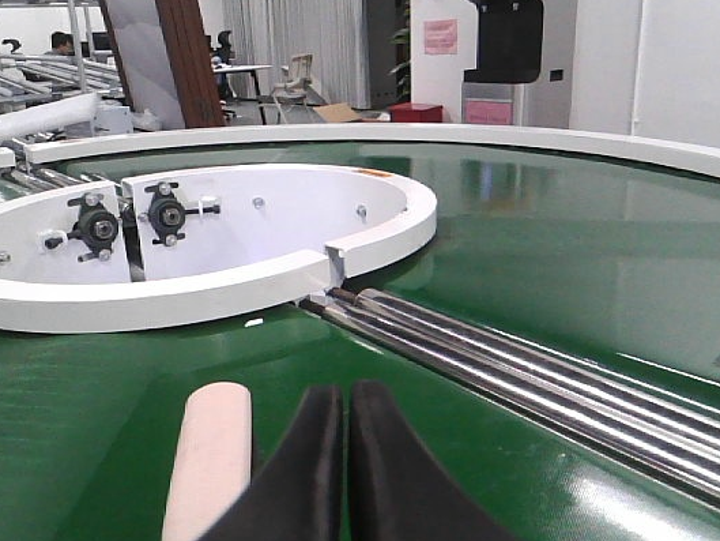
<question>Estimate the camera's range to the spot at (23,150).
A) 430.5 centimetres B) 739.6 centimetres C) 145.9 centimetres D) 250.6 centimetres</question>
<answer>C) 145.9 centimetres</answer>
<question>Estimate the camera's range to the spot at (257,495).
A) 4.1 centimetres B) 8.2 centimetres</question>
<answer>B) 8.2 centimetres</answer>
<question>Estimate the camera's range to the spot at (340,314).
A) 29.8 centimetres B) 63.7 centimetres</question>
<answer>B) 63.7 centimetres</answer>
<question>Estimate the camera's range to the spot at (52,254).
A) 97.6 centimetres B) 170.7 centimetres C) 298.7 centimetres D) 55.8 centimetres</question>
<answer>A) 97.6 centimetres</answer>
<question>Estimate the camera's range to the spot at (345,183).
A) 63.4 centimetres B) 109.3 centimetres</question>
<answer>B) 109.3 centimetres</answer>
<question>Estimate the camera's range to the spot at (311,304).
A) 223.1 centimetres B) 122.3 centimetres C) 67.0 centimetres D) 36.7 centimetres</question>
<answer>C) 67.0 centimetres</answer>
